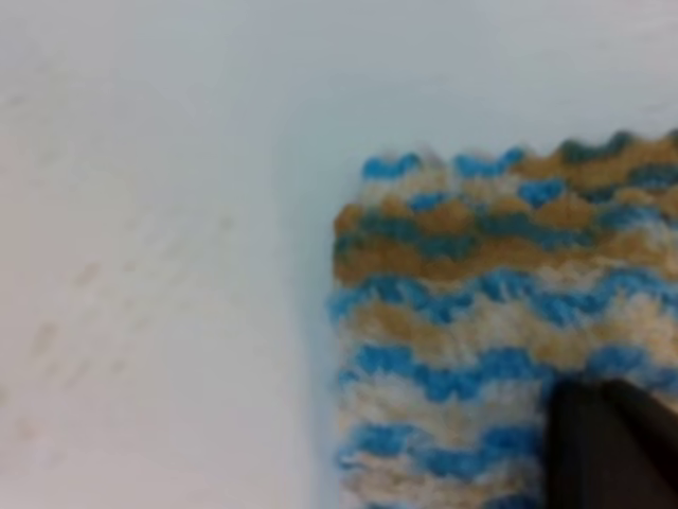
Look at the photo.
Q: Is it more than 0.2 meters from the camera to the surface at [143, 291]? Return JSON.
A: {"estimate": false}
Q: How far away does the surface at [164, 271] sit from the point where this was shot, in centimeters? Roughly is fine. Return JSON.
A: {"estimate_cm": 11}
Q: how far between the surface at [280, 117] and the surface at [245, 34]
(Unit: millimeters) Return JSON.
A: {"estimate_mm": 15}
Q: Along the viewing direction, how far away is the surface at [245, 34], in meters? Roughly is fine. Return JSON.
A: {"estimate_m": 0.11}
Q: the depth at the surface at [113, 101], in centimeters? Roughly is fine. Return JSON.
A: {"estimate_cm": 11}
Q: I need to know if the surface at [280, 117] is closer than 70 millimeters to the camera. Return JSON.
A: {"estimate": false}
